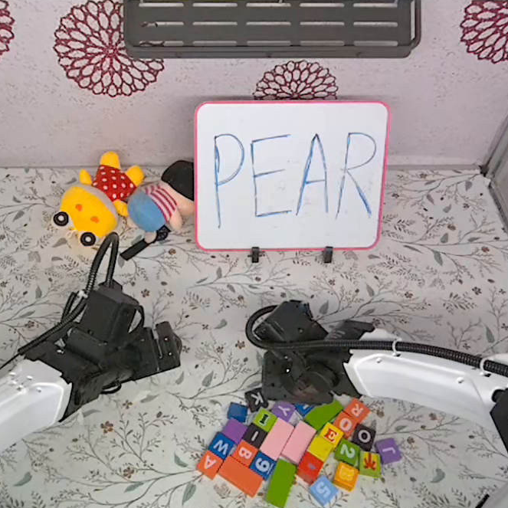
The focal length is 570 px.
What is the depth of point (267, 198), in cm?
104.7
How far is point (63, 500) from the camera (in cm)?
82.0
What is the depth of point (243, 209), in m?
1.049
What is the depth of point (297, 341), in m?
0.709
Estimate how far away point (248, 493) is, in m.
0.820
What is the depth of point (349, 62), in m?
1.093
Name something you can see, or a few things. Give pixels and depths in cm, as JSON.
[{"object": "orange A block", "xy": [208, 463], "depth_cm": 83.6}, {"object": "yellow E block", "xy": [322, 445], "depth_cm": 84.6}, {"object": "pink striped plush doll", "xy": [168, 201], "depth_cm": 108.8}, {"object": "blue W block", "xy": [221, 445], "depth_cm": 85.6}, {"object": "orange R block", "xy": [355, 411], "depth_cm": 88.7}, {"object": "yellow plush toy", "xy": [90, 208], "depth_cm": 107.6}]
